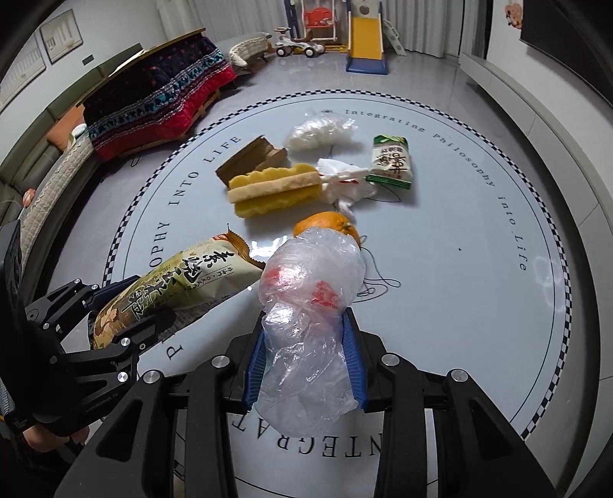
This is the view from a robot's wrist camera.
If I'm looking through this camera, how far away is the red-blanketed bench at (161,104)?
89.2 cm

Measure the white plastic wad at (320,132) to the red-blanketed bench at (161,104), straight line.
118.1 cm

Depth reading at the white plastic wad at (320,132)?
31.8 cm

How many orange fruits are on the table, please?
One

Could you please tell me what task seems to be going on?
Clearing items off a table

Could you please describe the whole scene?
A black gripper with blue pads holds a crumpled clear plastic bag over a round, pale table with a checkered border, while another black gripper at the left holds a snack packet. On the table are an orange fruit, a yellow sponge-like item, a small brown box, a green and white packet and some crumpled plastic. Behind it is a living room with a sofa, a piece of furniture draped in a patterned cloth, and children's play equipment.

